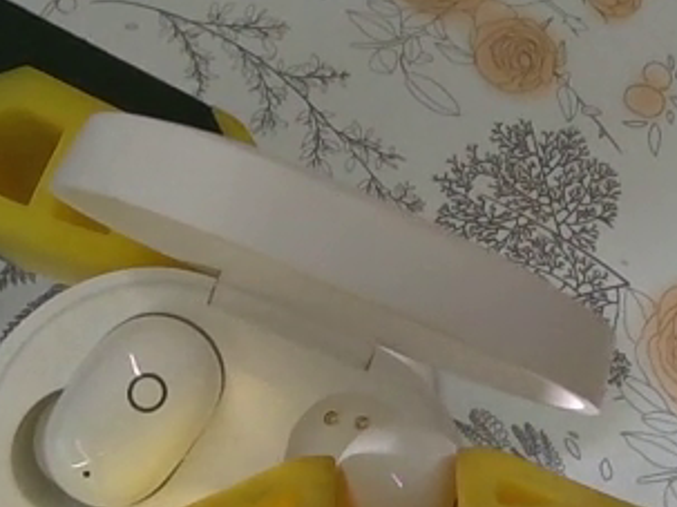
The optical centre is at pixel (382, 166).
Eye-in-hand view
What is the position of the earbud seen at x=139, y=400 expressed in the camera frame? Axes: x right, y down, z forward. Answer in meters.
(-0.026, 0.025, 0.092)
